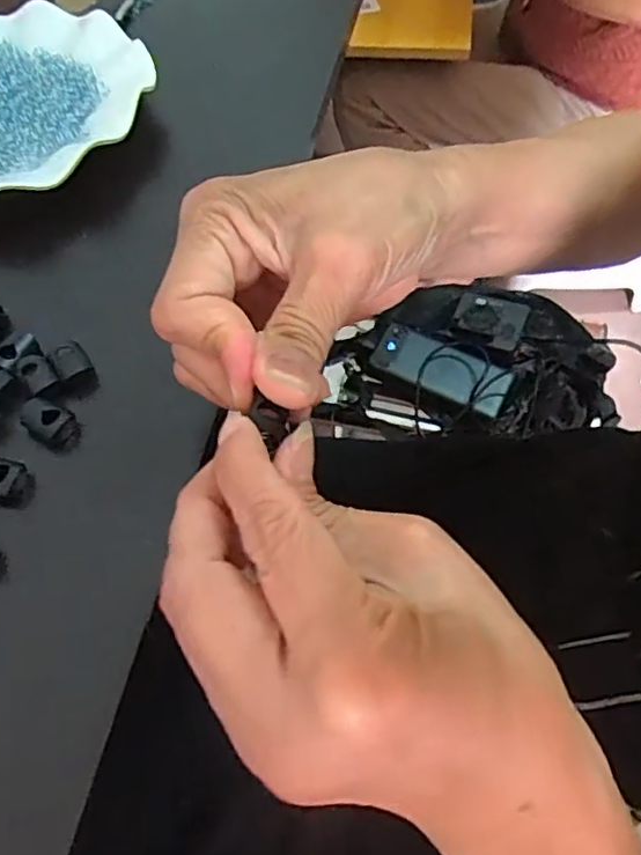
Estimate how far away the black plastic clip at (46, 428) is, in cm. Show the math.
Opposite edges: (22, 406), (77, 443)
True span ~ 2.7 cm
Span in the image = sqrt((77 - 22)**2 + (443 - 406)**2) = 66 px
Focal length ~ 680 px
Distance = focal length * true span / span in the image = 680 * 2.7 / 66 = 27.8 cm
